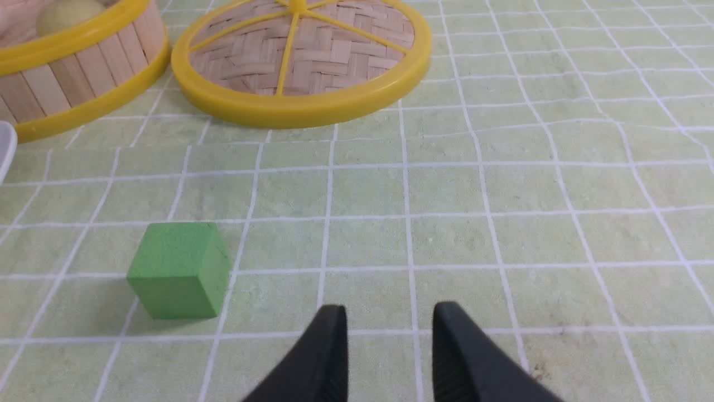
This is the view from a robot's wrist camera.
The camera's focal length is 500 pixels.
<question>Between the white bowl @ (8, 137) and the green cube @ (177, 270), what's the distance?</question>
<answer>They're about 8 in apart.</answer>
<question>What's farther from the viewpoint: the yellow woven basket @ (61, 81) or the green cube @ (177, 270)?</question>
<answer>That's the yellow woven basket.</answer>
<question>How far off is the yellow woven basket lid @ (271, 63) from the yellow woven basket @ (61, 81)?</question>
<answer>About 6 in.</answer>
